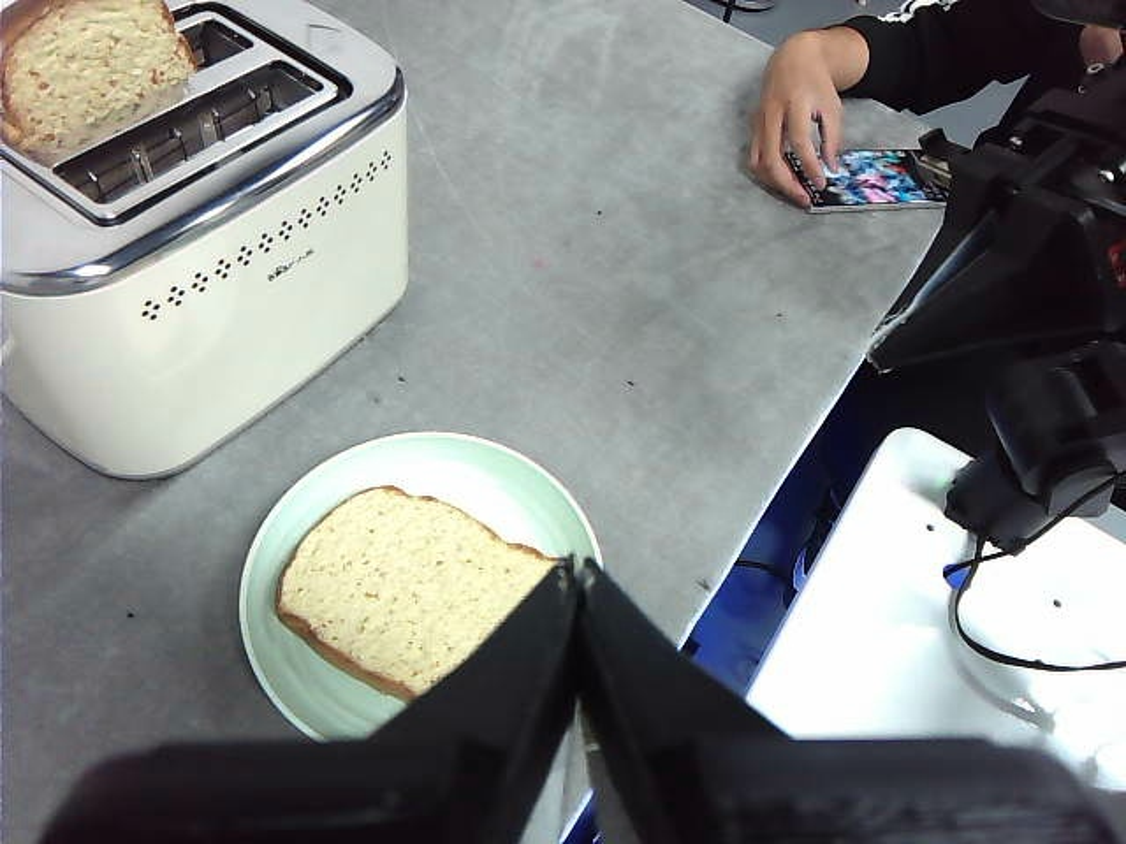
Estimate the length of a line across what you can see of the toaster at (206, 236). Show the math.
Real size: about 17.8 cm
Endpoints: (118, 133), (320, 370)
Size in the image = sqrt((320 - 118)^2 + (370 - 133)^2) = 311 px
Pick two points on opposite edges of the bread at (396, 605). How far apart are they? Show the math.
Real size: about 11.2 cm
Endpoints: (355, 676), (453, 507)
Size in the image = sqrt((453 - 355)^2 + (676 - 507)^2) = 195 px
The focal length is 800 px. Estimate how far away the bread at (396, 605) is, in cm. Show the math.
Distance = focal length * real size / size in the image = 800 * 11.2 / 195 = 45.9 cm
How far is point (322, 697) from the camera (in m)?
0.418
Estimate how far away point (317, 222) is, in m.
0.436
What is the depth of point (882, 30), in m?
0.844
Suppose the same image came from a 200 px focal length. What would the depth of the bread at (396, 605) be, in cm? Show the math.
Distance = focal length * real size / size in the image = 200 * 11.2 / 195 = 11.5 cm
